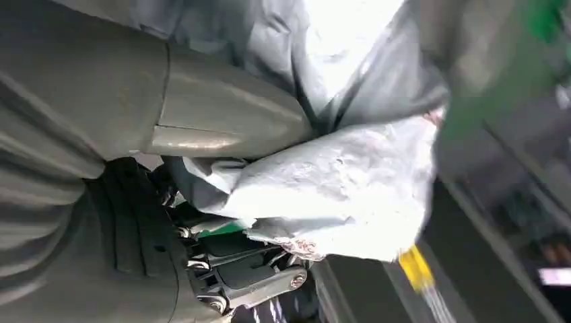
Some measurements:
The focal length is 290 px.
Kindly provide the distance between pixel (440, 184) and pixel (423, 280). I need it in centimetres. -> 10.5 centimetres.
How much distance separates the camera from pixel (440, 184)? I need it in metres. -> 0.322 metres.
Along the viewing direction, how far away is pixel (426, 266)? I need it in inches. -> 11.9 inches.
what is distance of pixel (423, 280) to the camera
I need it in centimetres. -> 29.8 centimetres.
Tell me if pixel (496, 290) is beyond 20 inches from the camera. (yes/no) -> No.
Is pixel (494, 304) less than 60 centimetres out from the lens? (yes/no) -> Yes.
